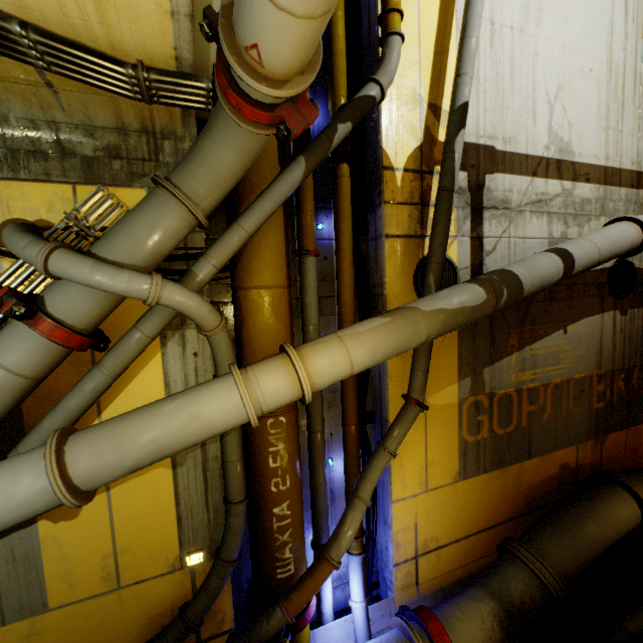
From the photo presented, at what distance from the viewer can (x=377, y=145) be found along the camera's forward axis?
4551 mm

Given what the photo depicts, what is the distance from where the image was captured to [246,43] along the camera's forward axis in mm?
1829

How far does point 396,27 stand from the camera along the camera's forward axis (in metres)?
3.99

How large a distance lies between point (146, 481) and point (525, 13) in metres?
8.83

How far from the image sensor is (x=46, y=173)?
3199 millimetres

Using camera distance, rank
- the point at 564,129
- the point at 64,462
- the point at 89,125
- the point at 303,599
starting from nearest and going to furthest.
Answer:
the point at 64,462, the point at 89,125, the point at 303,599, the point at 564,129

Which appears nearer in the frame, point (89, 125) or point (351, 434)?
point (89, 125)

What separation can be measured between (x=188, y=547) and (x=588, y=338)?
7.73 metres

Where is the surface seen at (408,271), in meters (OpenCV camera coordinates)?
(1.29, -0.74, 4.78)

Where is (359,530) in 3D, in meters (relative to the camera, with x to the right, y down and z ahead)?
(0.57, 3.15, 4.84)

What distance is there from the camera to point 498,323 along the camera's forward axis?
5.50 m

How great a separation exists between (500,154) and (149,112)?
5117mm

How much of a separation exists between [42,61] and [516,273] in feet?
16.2

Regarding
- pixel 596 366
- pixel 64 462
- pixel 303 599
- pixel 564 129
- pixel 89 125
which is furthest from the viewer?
pixel 596 366

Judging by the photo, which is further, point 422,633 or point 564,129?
point 564,129

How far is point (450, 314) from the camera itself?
357 centimetres

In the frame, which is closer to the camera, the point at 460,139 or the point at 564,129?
the point at 460,139

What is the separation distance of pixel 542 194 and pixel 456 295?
3.61 m

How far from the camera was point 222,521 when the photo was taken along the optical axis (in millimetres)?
4059

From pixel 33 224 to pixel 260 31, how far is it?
2.77 metres

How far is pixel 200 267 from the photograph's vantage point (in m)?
3.40

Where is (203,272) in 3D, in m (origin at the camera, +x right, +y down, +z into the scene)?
(-1.25, -0.52, 3.41)

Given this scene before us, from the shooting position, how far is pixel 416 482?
16.8 feet
